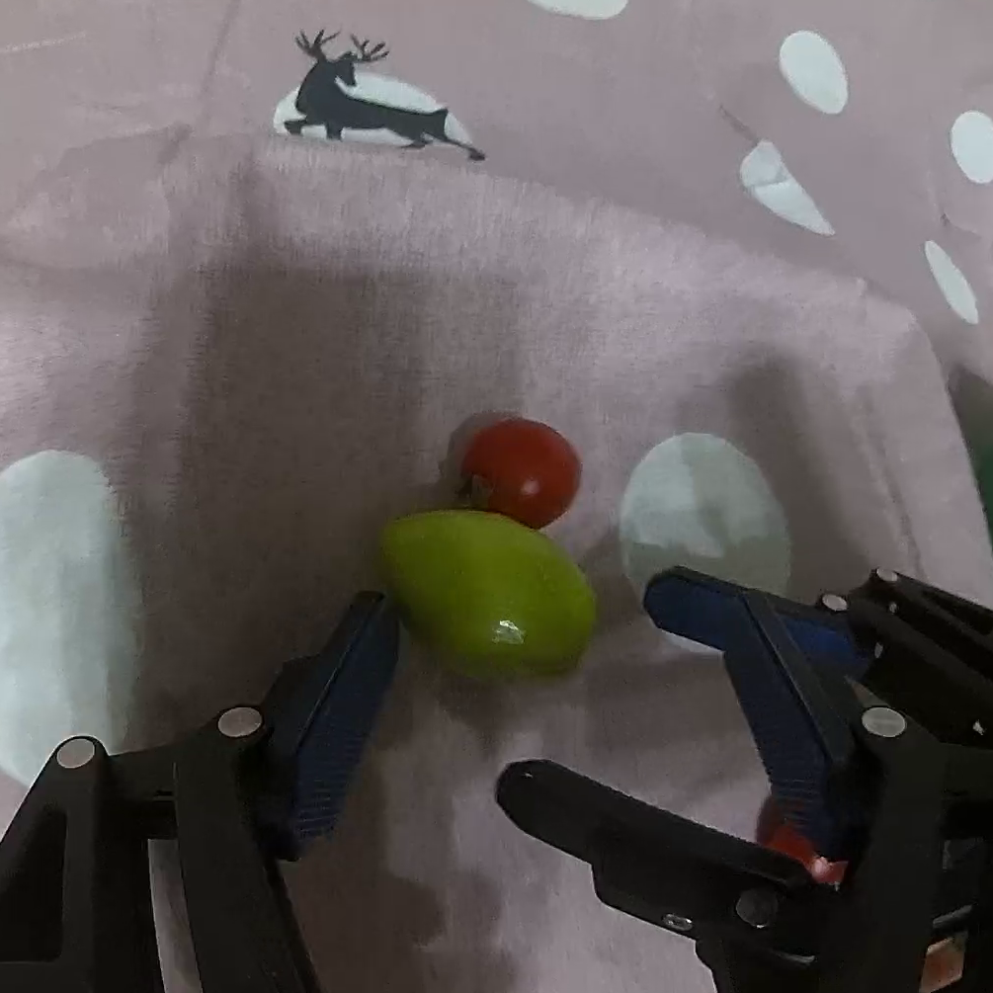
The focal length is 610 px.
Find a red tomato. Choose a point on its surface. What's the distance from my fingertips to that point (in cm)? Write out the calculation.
Where the fingertips would meet: at (560, 600), depth ≈ 13.1 cm
Red tomato: at (521, 469), depth ≈ 14.1 cm
Ahead = object depth - fingertip depth = 14.1 - 13.1 = 1.0 cm
Right of the fingertips ≈ -0.9 cm
Down from the fingertips ≈ -2.8 cm
Distance = √(ahead² + right² + down²) = √(1.0² + (-0.9)² + (-2.8)²) = 3.1 cm
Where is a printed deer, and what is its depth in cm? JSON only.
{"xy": [360, 109], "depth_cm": 18.3}
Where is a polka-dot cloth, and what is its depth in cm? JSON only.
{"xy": [73, 282], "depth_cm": 10.9}
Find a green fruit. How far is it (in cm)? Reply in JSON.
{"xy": [488, 608], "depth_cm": 11.3}
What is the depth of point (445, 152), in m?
0.156
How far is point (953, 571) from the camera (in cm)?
20.3
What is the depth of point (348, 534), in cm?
13.2
